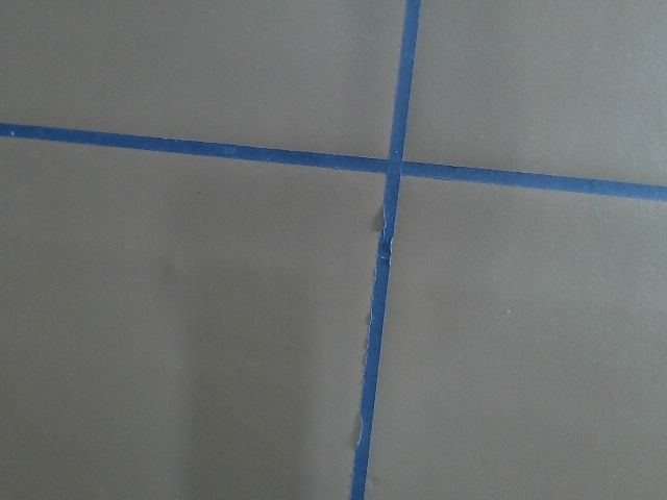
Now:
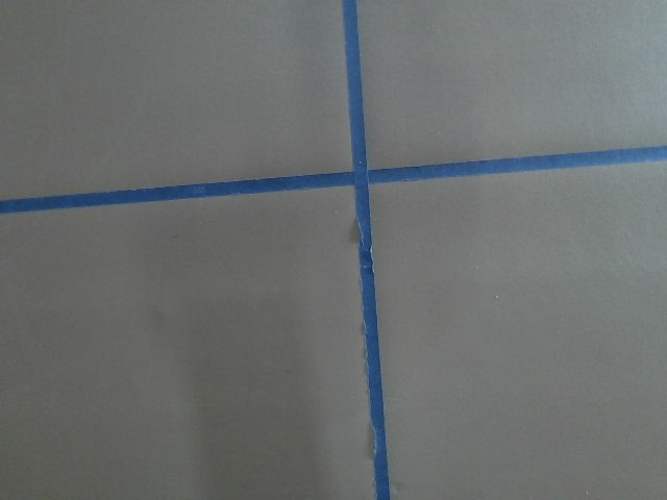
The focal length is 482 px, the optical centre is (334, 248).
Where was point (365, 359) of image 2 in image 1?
[365, 350]
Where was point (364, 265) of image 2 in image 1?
[381, 255]
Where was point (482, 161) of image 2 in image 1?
[519, 173]
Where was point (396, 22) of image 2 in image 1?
[459, 17]
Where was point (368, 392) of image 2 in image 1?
[362, 382]
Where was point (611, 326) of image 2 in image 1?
[617, 361]
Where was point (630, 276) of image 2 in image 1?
[645, 315]
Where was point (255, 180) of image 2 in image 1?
[288, 151]
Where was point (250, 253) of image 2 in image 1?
[270, 223]
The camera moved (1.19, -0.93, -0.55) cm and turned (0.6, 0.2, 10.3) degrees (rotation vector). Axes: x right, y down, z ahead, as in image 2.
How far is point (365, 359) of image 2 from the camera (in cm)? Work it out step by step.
In image 1: (365, 350)
Lens distortion: small
With the camera's turn undone = (365, 350) rotated by (-0.6, -0.2, -10.3) degrees = (382, 348)
Shift in x = 382 − 365 = 17 px
Pixels from centre = 382 − 334 = 48 px
Depth = (focal length × move right − pixels from centre × move ahead) ÷ shift = (482 × 1.19 − 48 × (-0.55)) ÷ 17 = (573.58 − (-26.4)) ÷ 17 = 599.98 ÷ 17 = 35.3 cm
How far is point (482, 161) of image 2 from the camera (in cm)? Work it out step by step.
In image 1: (519, 173)
Lens distortion: small
With the camera's turn undone = (519, 173) rotated by (-0.6, -0.2, -10.3) degrees = (501, 147)
Shift in x = 501 − 482 = 19 px
Pixels from centre = 501 − 334 = 167 px
Depth = (focal length × move right − pixels from centre × move ahead) ÷ shift = (482 × 1.19 − 167 × (-0.55)) ÷ 19 = (573.58 − (-91.85)) ÷ 19 = 665.43 ÷ 19 = 35.0 cm
